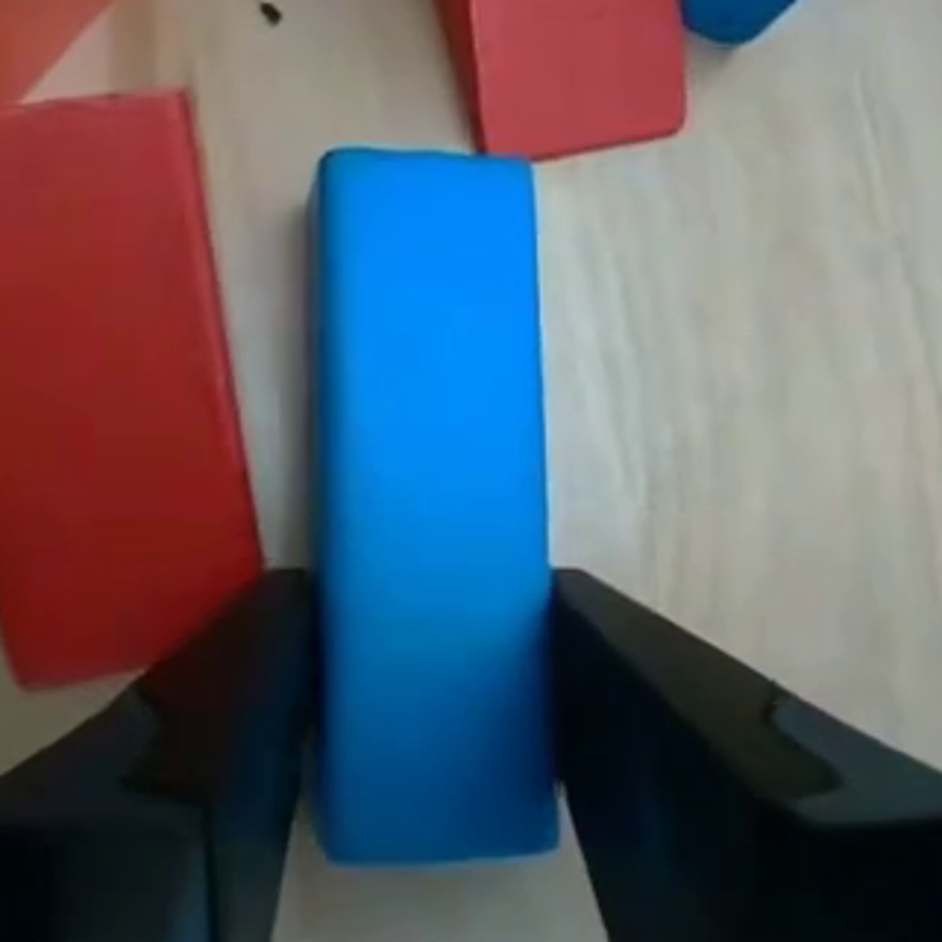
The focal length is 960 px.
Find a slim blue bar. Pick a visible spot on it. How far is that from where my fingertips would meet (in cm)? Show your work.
Where the fingertips would meet: at (425, 597), depth ~ 10.9 cm
Slim blue bar: at (426, 291), depth ~ 9.5 cm
Ahead = object depth - fingertip depth = 9.5 - 10.9 = -1.4 cm
Right of the fingertips ~ -0.1 cm
Down from the fingertips ~ -3.3 cm
Distance = sqrt(ahead**2 + right**2 + down**2) = sqrt((-1.4)**2 + (-0.1)**2 + (-3.3)**2) = 3.6 cm
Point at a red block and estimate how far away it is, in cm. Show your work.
Location: (48, 189)
Edge pixels: (33, 108), (126, 666)
Size in pixels = sqrt((126 - 33)**2 + (666 - 108)**2) = 566 px
True size ~ 5.2 cm
Depth = focal length * true size / size in pixels = 960 * 5.2 / 566 = 8.8 cm
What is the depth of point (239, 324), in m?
0.105
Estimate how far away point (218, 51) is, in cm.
10.8
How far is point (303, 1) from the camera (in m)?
0.111
